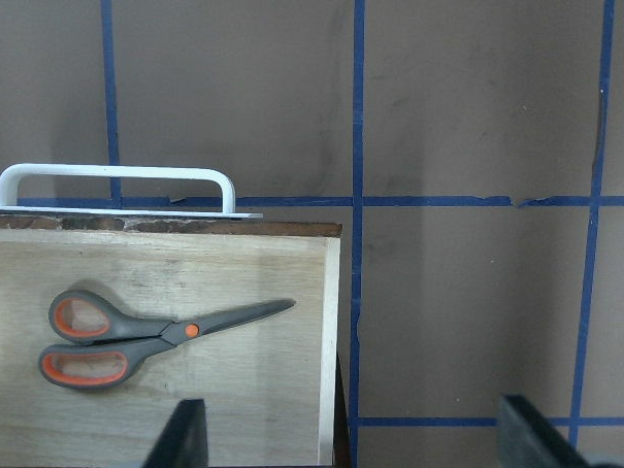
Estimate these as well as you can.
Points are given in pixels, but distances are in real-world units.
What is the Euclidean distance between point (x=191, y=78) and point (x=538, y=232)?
Measured point to point, point (x=191, y=78) and point (x=538, y=232) are 14.9 inches apart.
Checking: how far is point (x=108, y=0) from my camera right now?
The estimated depth of point (x=108, y=0) from the camera is 17.9 inches.
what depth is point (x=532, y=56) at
From the lens, point (x=532, y=56) is about 17.9 inches away.
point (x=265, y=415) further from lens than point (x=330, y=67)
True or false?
false
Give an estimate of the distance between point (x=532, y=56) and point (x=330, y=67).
The estimated distance from point (x=330, y=67) to point (x=532, y=56) is 7.7 inches.
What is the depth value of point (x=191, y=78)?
The camera sees point (x=191, y=78) at a depth of 18.3 inches.
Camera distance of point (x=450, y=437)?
Point (x=450, y=437) is at a depth of 20.5 inches.
